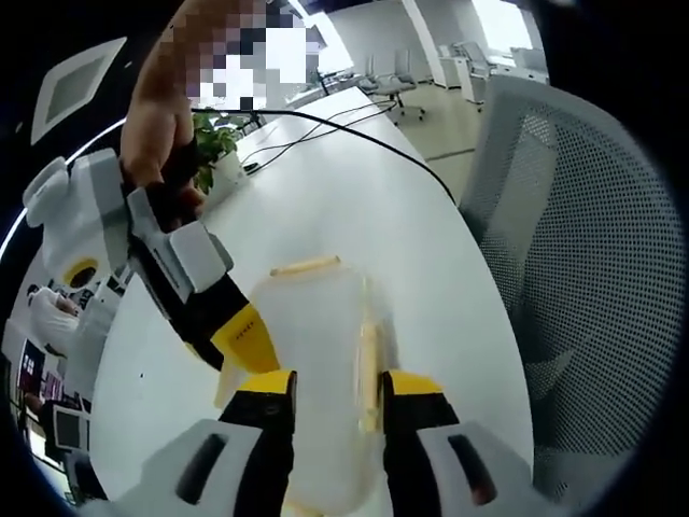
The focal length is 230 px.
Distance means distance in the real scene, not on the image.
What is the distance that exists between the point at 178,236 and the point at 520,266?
0.908ft

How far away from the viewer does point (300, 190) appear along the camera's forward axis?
1.416ft

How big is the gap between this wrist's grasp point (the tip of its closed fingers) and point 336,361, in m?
0.082

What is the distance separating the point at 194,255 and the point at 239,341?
0.047 metres

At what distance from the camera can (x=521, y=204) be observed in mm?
167

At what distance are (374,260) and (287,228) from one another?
0.173m

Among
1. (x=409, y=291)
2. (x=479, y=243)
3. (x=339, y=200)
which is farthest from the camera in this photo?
(x=339, y=200)

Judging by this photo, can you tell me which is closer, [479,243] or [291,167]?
[479,243]

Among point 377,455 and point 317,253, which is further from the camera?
point 317,253

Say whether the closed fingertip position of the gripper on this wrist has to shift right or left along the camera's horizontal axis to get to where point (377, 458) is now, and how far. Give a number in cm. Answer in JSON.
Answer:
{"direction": "right", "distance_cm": 3.2}

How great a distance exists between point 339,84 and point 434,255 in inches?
111.72

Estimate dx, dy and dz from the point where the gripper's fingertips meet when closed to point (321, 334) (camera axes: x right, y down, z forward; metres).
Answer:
(-0.016, 0.017, 0.096)

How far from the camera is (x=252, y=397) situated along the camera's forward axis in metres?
0.076

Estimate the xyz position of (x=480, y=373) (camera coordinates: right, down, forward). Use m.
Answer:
(0.112, 0.085, 0.141)

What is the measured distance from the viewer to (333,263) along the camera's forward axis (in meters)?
0.272

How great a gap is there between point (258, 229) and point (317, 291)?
0.211 metres

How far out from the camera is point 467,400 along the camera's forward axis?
0.133 m

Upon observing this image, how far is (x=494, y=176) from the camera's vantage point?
7.35 inches

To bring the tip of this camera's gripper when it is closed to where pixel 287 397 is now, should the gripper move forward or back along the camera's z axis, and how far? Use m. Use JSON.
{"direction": "back", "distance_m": 0.043}

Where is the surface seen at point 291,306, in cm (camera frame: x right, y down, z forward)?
(-5.7, 4.6, 25.8)

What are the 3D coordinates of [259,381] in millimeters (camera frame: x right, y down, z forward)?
(-37, 52, 90)

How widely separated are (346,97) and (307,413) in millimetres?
1394

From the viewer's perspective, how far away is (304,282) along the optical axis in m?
0.274

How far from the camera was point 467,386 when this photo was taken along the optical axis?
14.0 centimetres

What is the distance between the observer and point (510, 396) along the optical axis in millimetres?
117

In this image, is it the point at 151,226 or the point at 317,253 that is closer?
the point at 151,226

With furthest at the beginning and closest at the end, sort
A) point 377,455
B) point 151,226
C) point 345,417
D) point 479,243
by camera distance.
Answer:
point 479,243, point 345,417, point 377,455, point 151,226
